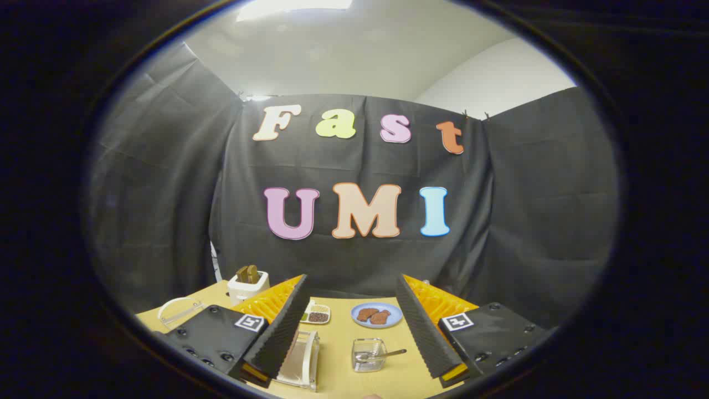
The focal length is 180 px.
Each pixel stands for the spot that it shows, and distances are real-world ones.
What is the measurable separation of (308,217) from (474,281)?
1.133 metres

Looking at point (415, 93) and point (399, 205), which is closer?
point (399, 205)

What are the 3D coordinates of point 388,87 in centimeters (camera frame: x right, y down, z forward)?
(49.6, -217.1, 226.4)

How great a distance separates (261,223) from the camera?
0.931 m

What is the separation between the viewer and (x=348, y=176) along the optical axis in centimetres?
101.0

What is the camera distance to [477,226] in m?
0.937

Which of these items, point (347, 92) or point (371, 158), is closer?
point (371, 158)

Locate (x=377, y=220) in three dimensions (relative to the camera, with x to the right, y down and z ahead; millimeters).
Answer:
(109, 87, 976)

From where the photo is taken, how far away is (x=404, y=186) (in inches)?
40.18

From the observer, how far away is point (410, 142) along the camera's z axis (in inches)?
41.96

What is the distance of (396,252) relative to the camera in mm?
943

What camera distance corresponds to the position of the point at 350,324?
1.773 feet

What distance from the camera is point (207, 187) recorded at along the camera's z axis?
85.9cm

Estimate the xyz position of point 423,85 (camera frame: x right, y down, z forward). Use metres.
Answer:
(1.054, -2.218, 2.122)

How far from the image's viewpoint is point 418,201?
39.53 inches

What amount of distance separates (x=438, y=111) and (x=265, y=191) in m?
1.387

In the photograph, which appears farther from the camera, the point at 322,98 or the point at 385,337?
the point at 322,98

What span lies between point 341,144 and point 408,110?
600 millimetres

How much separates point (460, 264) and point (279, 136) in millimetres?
1455

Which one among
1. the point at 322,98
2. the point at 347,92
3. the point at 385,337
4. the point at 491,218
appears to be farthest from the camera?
the point at 347,92

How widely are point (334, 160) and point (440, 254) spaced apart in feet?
2.838

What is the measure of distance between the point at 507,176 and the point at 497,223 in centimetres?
34.9

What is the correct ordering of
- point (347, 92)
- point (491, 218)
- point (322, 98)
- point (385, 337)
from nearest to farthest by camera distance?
point (385, 337) → point (491, 218) → point (322, 98) → point (347, 92)
